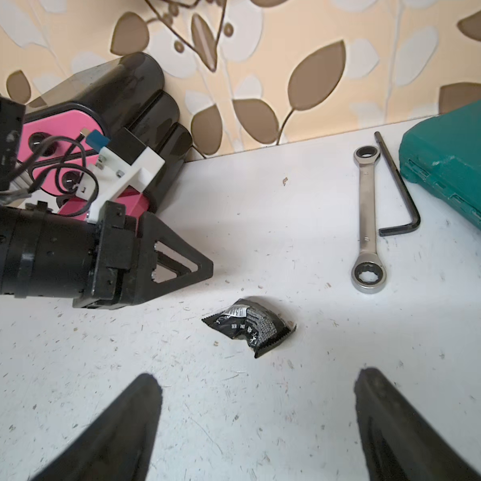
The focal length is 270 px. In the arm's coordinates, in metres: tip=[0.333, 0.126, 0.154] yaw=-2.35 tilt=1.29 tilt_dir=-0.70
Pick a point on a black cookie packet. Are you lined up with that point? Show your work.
Black cookie packet: pixel (247, 321)
Where the gripper would land, going straight down: (313, 469)
Error right in the image: about -0.041 m
Error up in the image: about 0.100 m
Image right, in the arm's axes = (cos(yaw), sin(yaw)) = (cos(-2.35), sin(-2.35)) = (-0.703, -0.711)
Image up, in the arm's axes = (-sin(yaw), cos(yaw)) = (0.711, -0.703)
Move = error right * image right + error up * image up = -0.041 * (-0.703, -0.711) + 0.100 * (0.711, -0.703) = (0.100, -0.041) m
New position = tip + move = (0.333, 0.126) + (0.100, -0.041) = (0.433, 0.085) m
Distance to move = sqrt(0.100^2 + (-0.041)^2) = 0.108 m
Lined up (within 0.02 m)? 0.108 >= 0.02, so no
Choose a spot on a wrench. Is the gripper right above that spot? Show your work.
Wrench: pixel (368, 274)
Where the gripper would land, going straight down: (313, 469)
Error right in the image: about 0.082 m
Error up in the image: about 0.147 m
Image right, in the arm's axes = (cos(yaw), sin(yaw)) = (cos(-2.35), sin(-2.35)) = (-0.703, -0.711)
Image up, in the arm's axes = (-sin(yaw), cos(yaw)) = (0.711, -0.703)
Move = error right * image right + error up * image up = 0.082 * (-0.703, -0.711) + 0.147 * (0.711, -0.703) = (0.047, -0.162) m
New position = tip + move = (0.333, 0.126) + (0.047, -0.162) = (0.380, -0.036) m
Distance to move = sqrt(0.047^2 + (-0.162)^2) = 0.169 m
Lined up (within 0.02 m)? 0.169 >= 0.02, so no
